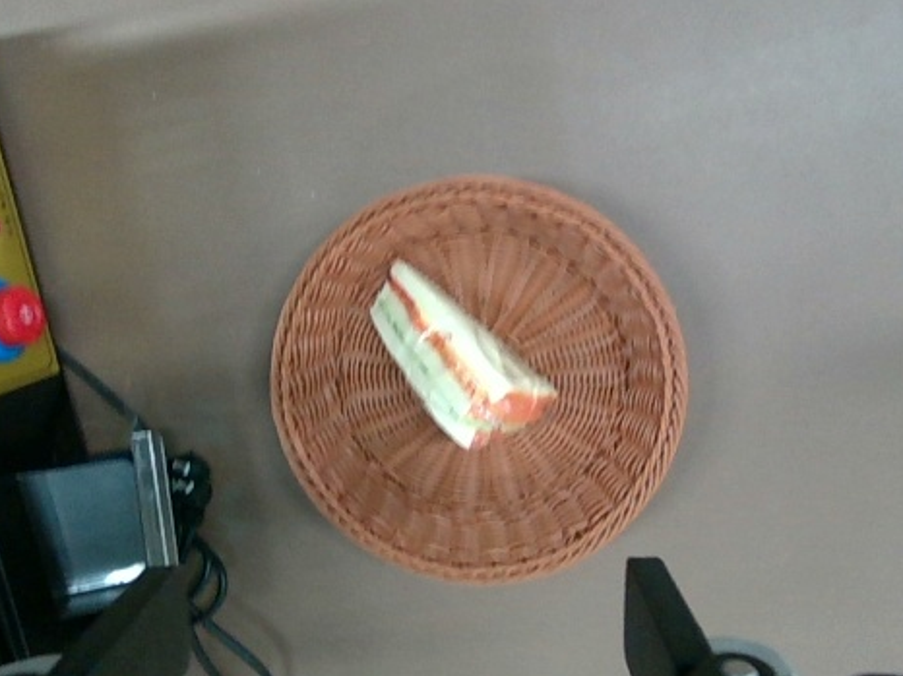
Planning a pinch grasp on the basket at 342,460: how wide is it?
About 292 mm.

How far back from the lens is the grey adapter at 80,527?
Depth: 540 mm.

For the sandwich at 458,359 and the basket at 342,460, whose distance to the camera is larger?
The basket is the more distant one.

